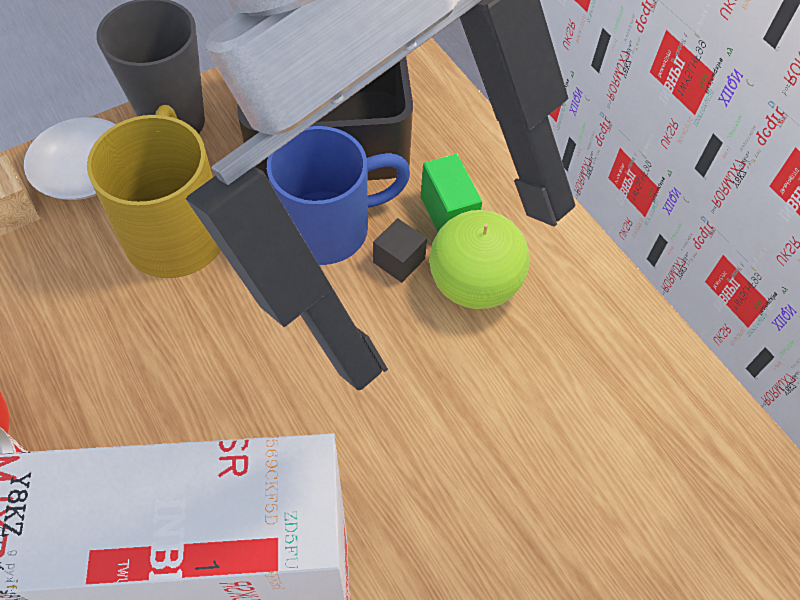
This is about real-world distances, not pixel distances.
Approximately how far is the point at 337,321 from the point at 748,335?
0.690m

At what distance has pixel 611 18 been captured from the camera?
83.6 centimetres

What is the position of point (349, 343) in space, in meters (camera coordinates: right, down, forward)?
(-0.020, 0.017, 0.322)

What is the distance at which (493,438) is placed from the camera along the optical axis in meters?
0.579

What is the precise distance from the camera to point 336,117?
2.378 ft

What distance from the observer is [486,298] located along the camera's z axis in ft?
1.940

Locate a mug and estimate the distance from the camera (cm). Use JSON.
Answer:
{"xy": [150, 174], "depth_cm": 64.7}

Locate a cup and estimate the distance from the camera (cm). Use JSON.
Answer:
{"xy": [151, 42], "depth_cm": 67.9}

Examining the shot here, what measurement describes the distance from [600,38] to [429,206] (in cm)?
34.1

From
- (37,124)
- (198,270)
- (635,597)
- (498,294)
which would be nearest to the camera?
(635,597)

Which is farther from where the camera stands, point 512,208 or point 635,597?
point 512,208

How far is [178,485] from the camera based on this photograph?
35.7 cm

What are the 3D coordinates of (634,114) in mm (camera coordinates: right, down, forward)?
(253, -200, 873)

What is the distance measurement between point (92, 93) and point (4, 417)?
1344 mm

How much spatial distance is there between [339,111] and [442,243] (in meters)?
0.205

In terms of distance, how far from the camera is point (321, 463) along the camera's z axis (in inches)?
14.34

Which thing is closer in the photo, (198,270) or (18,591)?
(18,591)

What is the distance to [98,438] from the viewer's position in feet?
1.875

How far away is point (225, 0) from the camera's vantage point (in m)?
1.875
